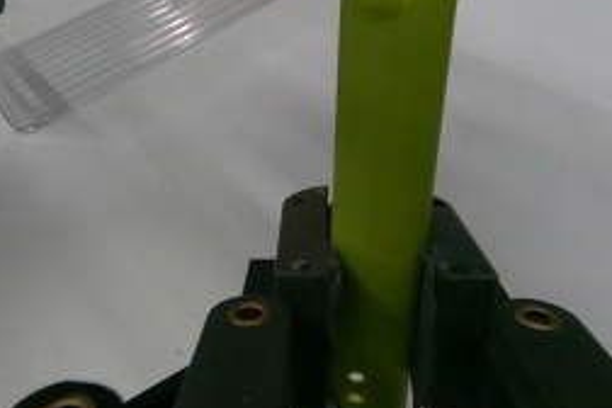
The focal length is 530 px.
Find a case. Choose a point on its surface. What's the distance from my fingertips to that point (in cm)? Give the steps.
Where the fingertips would meet: at (352, 222), depth ≈ 11.2 cm
Case: at (397, 83), depth ≈ 7.3 cm
Ahead = object depth − fingertip depth = 7.3 − 11.2 = -3.9 cm
Right of the fingertips ≈ 0.3 cm
Down from the fingertips ≈ -2.1 cm
Distance = √(ahead² + right² + down²) = √((-3.9)² + 0.3² + (-2.1)²) = 4.4 cm
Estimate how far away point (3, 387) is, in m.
0.178
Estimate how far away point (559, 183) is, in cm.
20.3
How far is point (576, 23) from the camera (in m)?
0.272
